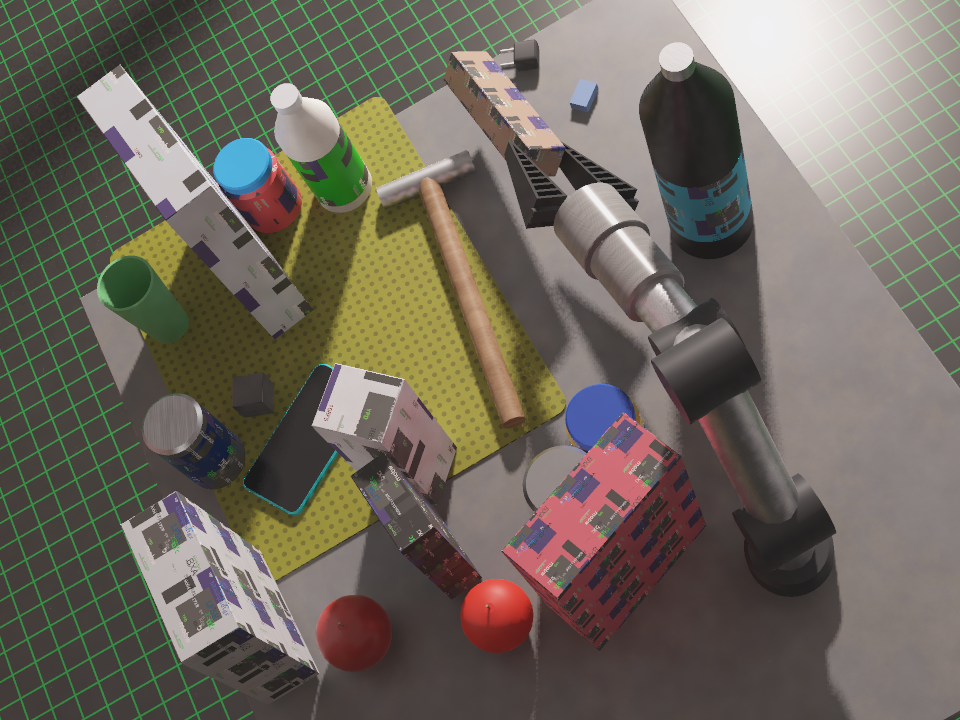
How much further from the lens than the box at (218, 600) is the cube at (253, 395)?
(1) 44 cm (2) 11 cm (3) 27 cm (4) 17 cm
3
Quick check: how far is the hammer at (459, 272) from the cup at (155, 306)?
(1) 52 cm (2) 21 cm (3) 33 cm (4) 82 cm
3
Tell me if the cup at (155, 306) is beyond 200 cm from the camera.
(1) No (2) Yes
1
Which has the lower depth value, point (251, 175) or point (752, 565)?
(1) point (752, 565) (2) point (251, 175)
1
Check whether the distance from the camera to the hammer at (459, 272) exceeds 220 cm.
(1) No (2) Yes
1
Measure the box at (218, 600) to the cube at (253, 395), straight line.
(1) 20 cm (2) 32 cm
2
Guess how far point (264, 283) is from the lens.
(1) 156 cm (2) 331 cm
1
